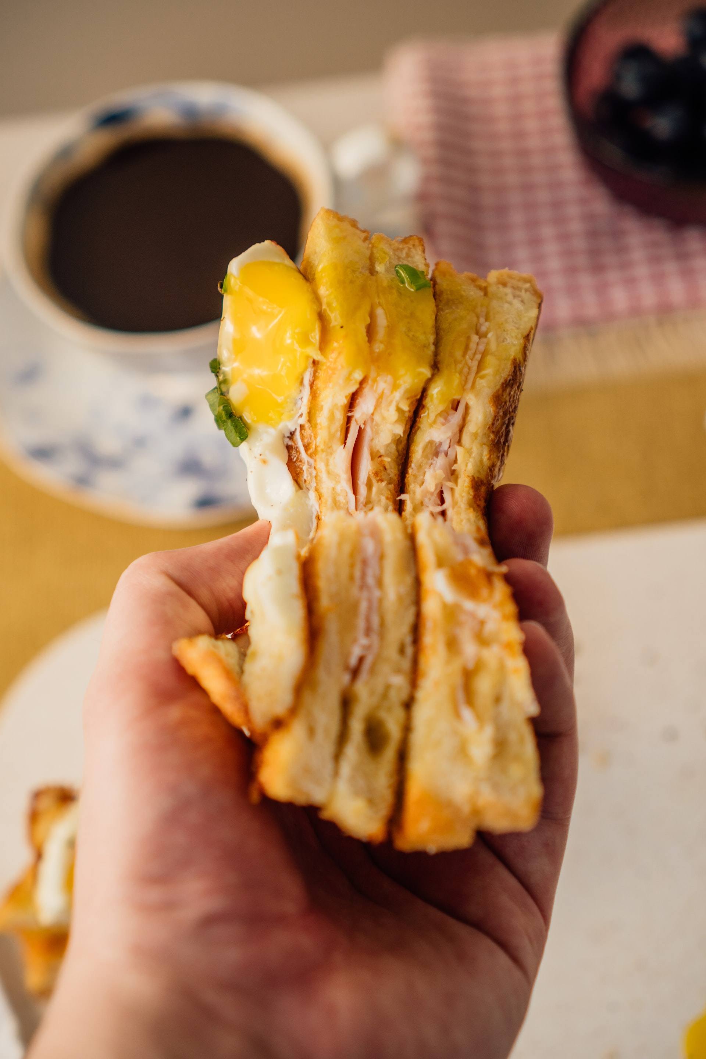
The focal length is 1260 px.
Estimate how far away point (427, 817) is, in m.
0.206
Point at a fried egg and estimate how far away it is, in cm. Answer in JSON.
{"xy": [269, 376], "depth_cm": 24.0}
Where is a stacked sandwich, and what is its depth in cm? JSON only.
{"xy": [375, 538], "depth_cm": 22.2}
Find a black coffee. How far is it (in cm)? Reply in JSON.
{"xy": [165, 230], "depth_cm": 37.7}
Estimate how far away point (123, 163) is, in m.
0.394
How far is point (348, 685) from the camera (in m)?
0.216
